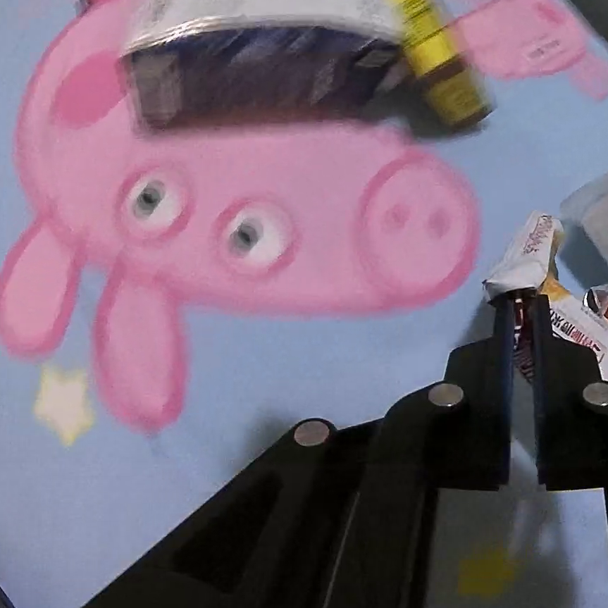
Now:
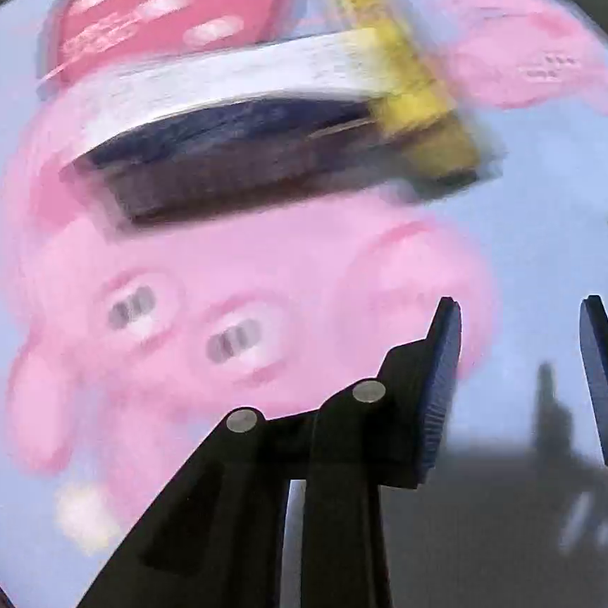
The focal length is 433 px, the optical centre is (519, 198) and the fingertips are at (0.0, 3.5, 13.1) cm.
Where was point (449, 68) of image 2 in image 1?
[457, 35]
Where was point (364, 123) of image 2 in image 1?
[387, 59]
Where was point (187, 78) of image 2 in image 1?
[227, 1]
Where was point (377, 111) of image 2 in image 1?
[403, 49]
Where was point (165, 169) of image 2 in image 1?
[197, 79]
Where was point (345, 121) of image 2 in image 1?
[371, 55]
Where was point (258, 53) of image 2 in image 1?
out of view
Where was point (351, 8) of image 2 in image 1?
out of view
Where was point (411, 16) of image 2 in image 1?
out of view
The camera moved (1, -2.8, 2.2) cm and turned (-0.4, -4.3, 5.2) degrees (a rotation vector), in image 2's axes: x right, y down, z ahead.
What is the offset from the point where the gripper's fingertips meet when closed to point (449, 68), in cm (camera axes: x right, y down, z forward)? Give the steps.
In image 1: (457, 35)
Lens distortion: too large to triangulate
Depth ≈ 26.1 cm
Right of the camera ≈ -4.4 cm
Down from the camera ≈ -8.2 cm
Offset = (right, down, depth) - fingertips = (-4.4, -8.2, 26.1) - (0.0, 3.5, 13.1) = (-4.4, -11.7, 13.0) cm
Between the fingers? no
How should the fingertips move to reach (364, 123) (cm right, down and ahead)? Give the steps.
In image 1: (387, 59)
Lens distortion: too large to triangulate
Depth ≈ 16.1 cm
Right of the camera ≈ -6.1 cm
Down from the camera ≈ -3.0 cm
Offset = (right, down, depth) - fingertips = (-6.1, -3.0, 16.1) - (0.0, 3.5, 13.1) = (-6.1, -6.5, 3.0) cm
Between the fingers? no
